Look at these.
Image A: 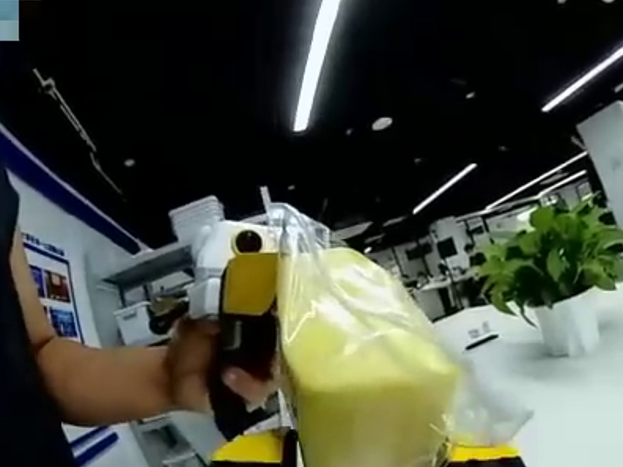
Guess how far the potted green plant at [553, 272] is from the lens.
The camera is 1.6 feet from the potted green plant at [553, 272].
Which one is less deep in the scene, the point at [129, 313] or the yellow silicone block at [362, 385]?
The yellow silicone block at [362, 385] sits closer.
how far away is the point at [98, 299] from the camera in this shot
7.6 feet, roughly.
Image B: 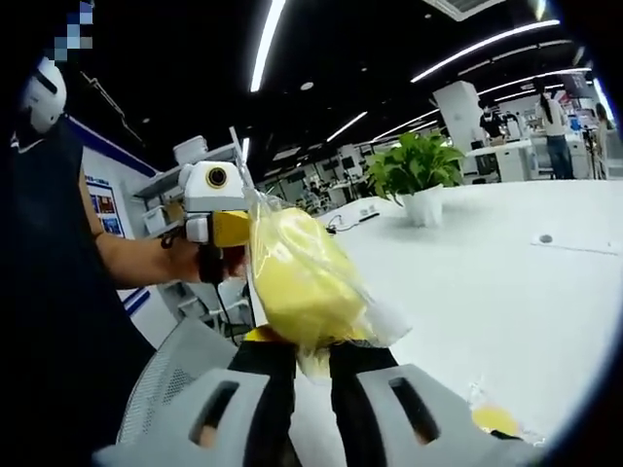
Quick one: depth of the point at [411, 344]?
0.8 feet.
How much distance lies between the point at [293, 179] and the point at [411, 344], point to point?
roughly 19.4 feet
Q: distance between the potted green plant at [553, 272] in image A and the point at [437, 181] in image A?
It comes to 17.3 feet.
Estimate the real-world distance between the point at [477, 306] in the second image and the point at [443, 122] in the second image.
That's roughly 19.0 feet.
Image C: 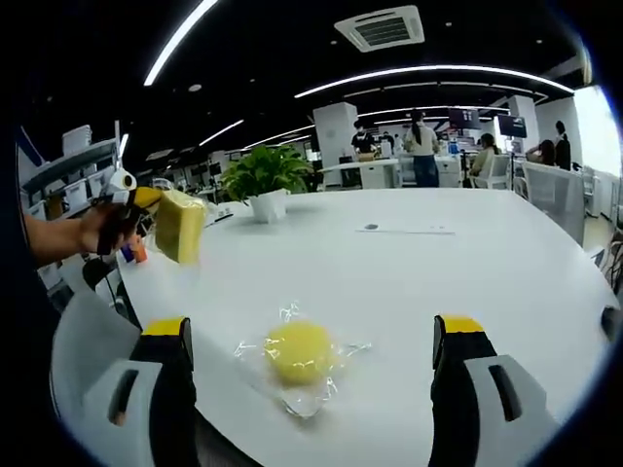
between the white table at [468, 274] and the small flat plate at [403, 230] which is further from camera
The small flat plate is farther.
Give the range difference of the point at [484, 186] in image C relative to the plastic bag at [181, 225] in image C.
5.2 feet farther.
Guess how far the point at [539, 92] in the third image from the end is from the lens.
I'd estimate 11.2 feet.
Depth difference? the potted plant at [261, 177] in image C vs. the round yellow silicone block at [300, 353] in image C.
Just about 1.9 feet.
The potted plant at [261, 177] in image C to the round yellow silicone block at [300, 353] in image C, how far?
I'd say 2.3 feet.
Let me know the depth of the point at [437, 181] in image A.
It's 17.7 feet away.
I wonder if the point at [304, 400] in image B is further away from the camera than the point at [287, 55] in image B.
Nope
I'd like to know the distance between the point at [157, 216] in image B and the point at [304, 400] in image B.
Roughly 7.7 feet.
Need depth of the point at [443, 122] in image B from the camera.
The point at [443, 122] in image B sits about 13.3 feet away.
